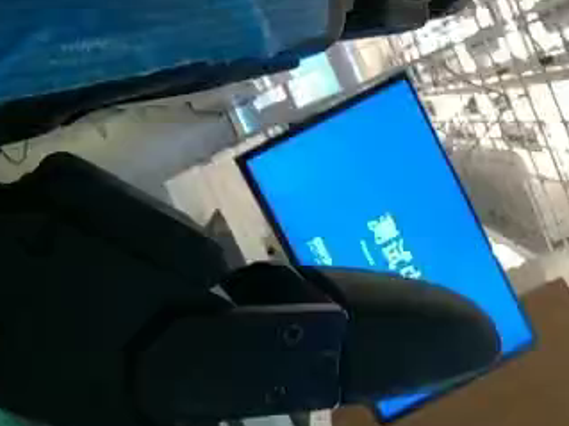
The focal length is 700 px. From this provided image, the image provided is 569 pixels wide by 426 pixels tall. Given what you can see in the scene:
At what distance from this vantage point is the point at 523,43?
16.421 feet

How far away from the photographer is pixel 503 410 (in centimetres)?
378.1

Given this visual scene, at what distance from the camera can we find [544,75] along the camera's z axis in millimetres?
4809

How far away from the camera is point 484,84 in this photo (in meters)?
5.471

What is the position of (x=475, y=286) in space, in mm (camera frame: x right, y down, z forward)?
(356, 135, 1283)

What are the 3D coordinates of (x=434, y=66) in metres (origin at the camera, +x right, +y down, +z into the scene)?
(1.193, -1.165, 5.445)

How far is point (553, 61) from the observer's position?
15.213 ft

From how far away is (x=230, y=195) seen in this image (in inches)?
60.94

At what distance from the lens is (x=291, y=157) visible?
1266mm

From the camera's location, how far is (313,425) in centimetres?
140.4

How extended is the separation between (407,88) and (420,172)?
15.4cm

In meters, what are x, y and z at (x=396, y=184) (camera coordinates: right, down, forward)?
(0.206, -0.053, 1.267)

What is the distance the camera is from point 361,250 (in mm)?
1279
